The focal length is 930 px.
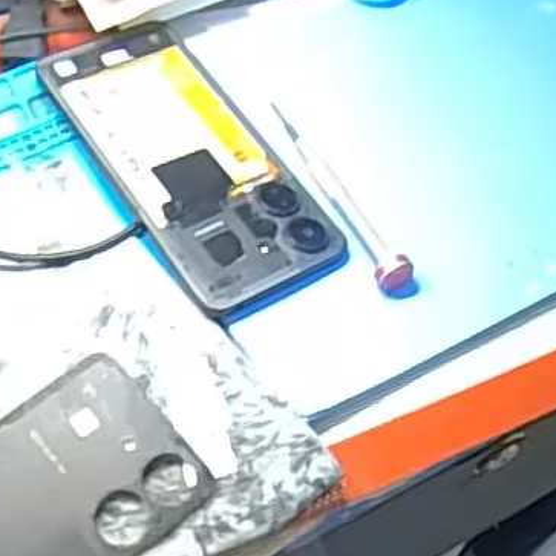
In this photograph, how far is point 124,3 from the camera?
0.468 m

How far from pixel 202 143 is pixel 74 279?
0.301 feet

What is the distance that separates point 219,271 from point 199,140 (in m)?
0.075

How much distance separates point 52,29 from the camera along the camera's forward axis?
1.637 feet

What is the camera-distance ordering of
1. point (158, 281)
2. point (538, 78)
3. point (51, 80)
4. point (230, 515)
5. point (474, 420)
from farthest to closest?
point (474, 420) → point (538, 78) → point (51, 80) → point (158, 281) → point (230, 515)

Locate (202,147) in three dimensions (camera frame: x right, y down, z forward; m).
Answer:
(-0.036, -0.062, 0.441)

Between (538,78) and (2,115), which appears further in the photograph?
(538,78)

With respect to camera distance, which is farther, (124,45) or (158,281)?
(124,45)

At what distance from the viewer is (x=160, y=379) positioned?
38.3 cm

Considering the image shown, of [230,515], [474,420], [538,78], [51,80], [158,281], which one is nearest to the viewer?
[230,515]

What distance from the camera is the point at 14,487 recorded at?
345 mm

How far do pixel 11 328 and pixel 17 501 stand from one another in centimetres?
8.2

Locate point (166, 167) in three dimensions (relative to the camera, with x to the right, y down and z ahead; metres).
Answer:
(-0.052, -0.051, 0.431)

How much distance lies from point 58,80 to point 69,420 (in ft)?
0.592

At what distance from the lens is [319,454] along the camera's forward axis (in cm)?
36.6

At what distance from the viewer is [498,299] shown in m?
0.419

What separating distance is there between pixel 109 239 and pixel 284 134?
106 mm

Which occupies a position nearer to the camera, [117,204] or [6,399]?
[6,399]

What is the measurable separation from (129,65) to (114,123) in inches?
1.65

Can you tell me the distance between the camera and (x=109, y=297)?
1.324ft

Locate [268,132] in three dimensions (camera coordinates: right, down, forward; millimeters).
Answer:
(-5, -72, 463)

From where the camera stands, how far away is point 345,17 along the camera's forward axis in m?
0.534

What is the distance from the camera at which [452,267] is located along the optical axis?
439 mm
